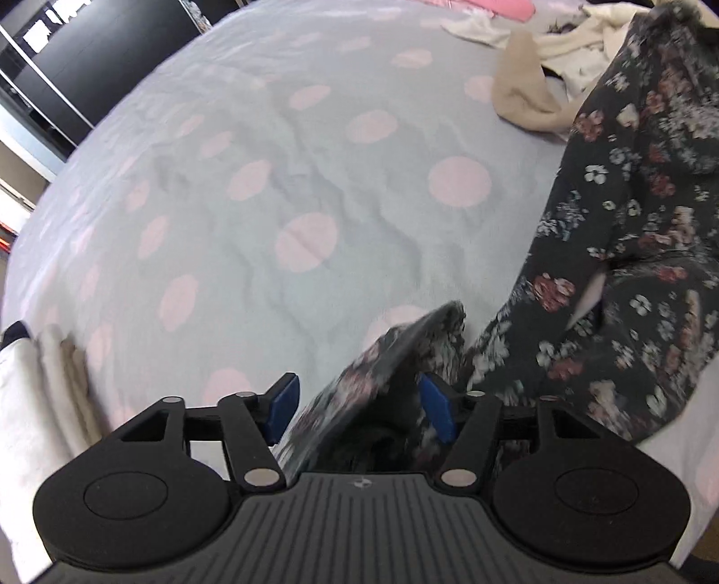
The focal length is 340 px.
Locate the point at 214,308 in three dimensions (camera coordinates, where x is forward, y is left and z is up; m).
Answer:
(0.344, 0.164, -0.009)

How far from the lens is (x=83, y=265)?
1.554ft

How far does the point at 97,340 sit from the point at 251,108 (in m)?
0.450

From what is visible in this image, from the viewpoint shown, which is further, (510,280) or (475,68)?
(475,68)

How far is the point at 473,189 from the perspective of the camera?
1.037ft

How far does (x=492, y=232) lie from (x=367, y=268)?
12.2cm

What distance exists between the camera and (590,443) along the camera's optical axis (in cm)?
6.1

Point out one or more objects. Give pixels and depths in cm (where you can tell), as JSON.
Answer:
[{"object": "dark floral garment", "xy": [629, 252]}, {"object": "grey polka-dot bed", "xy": [270, 180], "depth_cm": 39.3}]

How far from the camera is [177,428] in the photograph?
74 millimetres

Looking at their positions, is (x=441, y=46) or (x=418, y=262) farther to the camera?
(x=441, y=46)

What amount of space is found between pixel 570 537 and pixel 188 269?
0.431 metres

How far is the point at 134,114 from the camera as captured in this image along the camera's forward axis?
2.225 feet

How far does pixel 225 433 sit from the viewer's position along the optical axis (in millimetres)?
75

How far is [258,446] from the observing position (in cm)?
7.1

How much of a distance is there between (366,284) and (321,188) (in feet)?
0.446

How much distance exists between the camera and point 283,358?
0.995 ft

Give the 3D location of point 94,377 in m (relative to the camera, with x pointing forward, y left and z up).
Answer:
(0.367, 0.397, -0.112)

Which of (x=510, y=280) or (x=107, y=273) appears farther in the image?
(x=107, y=273)
